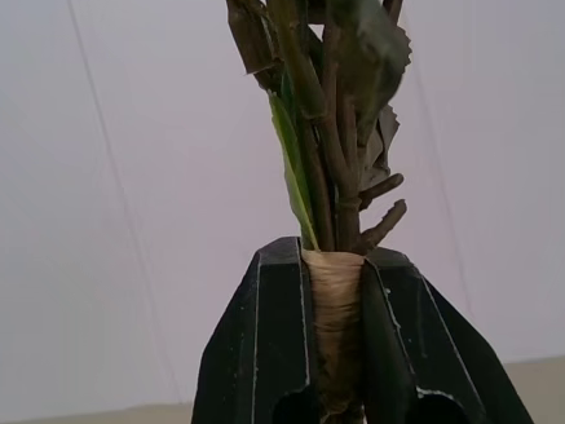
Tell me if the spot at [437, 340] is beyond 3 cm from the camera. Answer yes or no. yes
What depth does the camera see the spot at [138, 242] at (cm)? 69.6 cm
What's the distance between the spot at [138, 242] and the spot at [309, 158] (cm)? 64.5 cm
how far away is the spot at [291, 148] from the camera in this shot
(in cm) 8.6 cm
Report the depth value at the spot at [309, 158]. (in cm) 8.6 cm
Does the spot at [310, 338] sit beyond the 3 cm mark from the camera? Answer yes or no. yes
